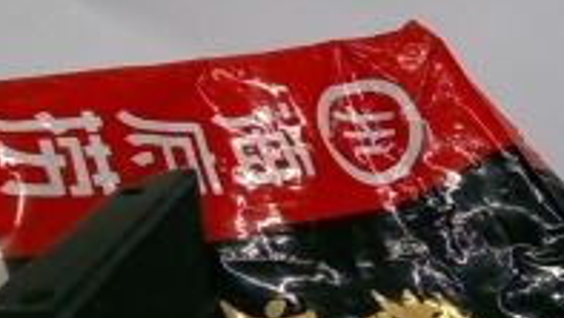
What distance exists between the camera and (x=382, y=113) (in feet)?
0.474

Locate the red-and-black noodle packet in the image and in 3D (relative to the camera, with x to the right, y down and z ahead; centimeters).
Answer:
(376,282), at (1.9, 2.5, 12.3)

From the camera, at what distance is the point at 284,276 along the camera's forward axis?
0.389 feet

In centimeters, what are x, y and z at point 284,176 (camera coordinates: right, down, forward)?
(0.1, 0.4, 13.0)

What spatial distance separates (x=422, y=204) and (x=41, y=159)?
0.241ft

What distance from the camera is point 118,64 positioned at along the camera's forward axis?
0.177 meters

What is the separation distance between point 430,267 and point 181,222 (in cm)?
6.5

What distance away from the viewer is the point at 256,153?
0.131m

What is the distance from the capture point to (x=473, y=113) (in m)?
0.142

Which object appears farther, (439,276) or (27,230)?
(439,276)

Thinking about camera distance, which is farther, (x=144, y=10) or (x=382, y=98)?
(x=144, y=10)

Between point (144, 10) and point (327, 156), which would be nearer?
point (327, 156)

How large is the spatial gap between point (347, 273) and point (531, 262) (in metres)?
0.038

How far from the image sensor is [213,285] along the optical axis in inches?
4.44

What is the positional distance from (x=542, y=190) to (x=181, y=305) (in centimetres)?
8.4

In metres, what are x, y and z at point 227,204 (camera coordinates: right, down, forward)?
(-0.010, 0.009, 0.123)

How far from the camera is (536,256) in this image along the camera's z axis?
0.123 meters

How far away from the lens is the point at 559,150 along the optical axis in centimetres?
18.9
